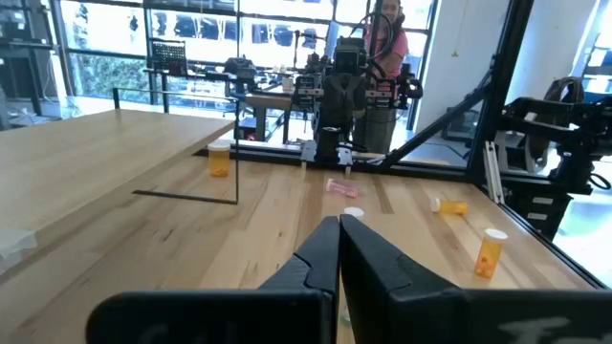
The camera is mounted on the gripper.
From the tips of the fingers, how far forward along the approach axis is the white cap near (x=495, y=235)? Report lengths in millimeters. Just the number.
240
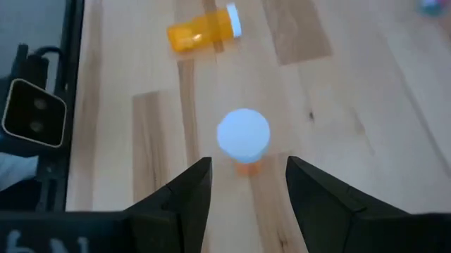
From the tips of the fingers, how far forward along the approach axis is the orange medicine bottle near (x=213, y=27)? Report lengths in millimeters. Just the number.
122
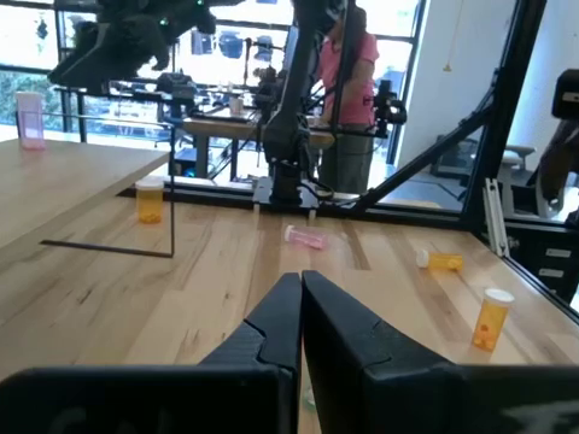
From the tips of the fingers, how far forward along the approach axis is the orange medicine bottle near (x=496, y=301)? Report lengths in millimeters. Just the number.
237
